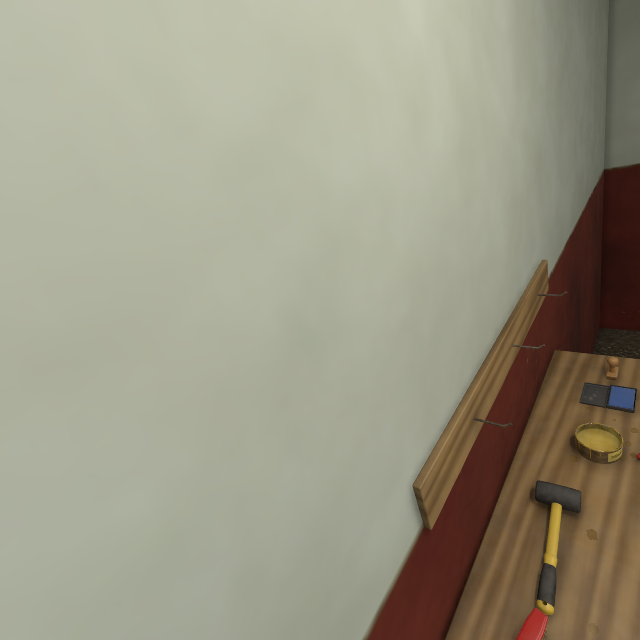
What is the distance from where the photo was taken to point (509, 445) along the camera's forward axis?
111.9cm

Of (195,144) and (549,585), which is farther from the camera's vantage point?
(549,585)

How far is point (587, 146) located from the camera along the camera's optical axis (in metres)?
1.796

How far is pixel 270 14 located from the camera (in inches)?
13.85

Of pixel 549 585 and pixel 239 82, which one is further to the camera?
pixel 549 585

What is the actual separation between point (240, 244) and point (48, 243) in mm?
151

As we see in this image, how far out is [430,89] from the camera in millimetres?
594

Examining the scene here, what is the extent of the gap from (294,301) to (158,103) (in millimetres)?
215

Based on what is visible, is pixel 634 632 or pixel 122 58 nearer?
pixel 122 58

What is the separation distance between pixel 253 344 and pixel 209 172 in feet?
0.539

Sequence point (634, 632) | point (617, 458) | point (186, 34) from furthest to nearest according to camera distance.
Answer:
point (617, 458)
point (634, 632)
point (186, 34)

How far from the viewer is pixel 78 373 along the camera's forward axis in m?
0.254

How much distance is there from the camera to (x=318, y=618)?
476mm

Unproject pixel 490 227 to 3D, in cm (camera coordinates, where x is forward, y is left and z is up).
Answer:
(85.2, -40.2, 21.8)

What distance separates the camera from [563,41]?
1.259 metres

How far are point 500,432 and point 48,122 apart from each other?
45.35 inches

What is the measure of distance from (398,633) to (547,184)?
1.345 meters

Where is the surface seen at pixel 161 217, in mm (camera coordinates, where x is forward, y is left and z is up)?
(289, 127, 82)

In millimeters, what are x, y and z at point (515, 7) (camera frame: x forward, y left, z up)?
(869, -470, 752)

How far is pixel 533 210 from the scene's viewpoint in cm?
112.7

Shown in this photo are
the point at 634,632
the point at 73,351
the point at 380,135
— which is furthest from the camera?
the point at 634,632

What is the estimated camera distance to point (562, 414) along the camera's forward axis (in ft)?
4.029

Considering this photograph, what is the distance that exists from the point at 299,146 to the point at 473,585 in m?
1.044
